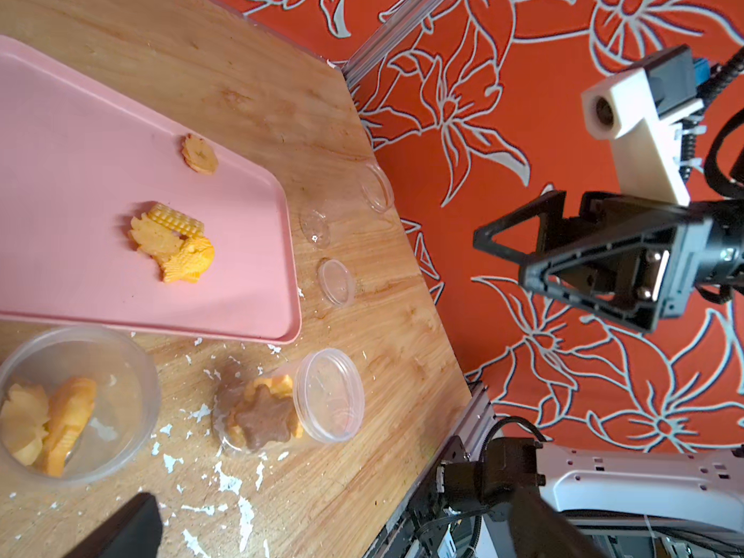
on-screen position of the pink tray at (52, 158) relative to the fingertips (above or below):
above
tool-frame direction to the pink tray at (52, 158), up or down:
up
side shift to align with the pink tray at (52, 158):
left 9.0in
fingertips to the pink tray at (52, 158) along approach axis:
9.8in
